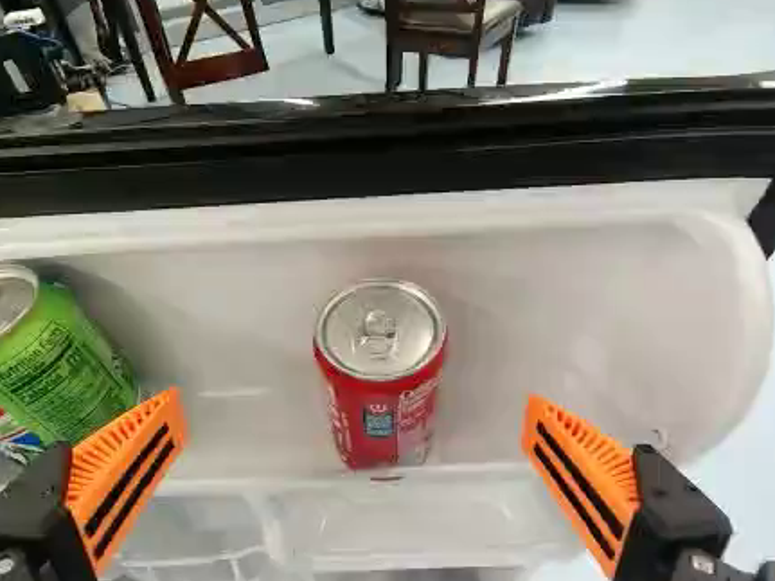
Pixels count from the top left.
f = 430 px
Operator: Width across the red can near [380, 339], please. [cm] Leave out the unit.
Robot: 4.6
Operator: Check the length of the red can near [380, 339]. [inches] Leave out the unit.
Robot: 3.5
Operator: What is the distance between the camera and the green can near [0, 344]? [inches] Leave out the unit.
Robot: 6.4
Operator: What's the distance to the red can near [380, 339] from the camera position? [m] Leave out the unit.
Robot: 0.175
